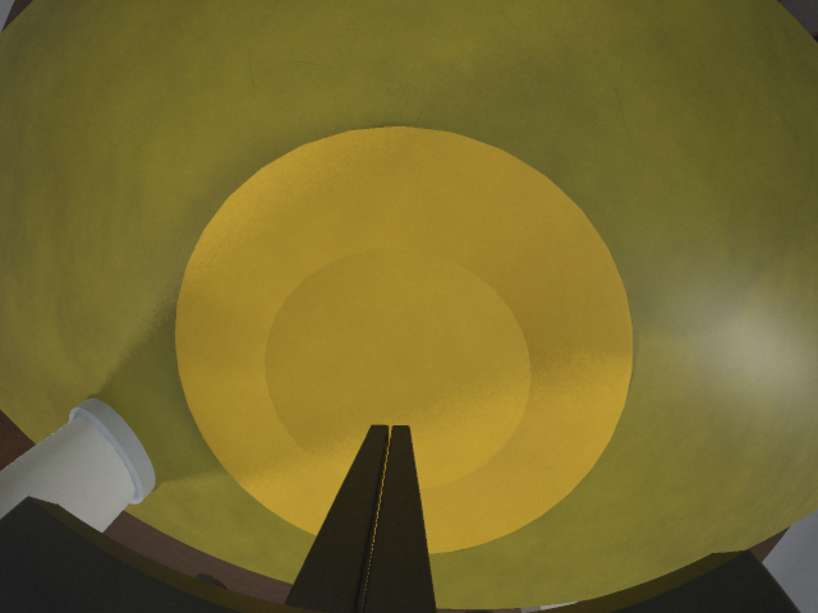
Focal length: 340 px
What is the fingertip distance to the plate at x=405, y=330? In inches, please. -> 1.8 inches.
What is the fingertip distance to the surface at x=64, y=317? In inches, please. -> 10.1 inches.
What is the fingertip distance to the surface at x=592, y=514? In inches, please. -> 6.4 inches.
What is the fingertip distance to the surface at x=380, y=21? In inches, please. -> 6.6 inches.
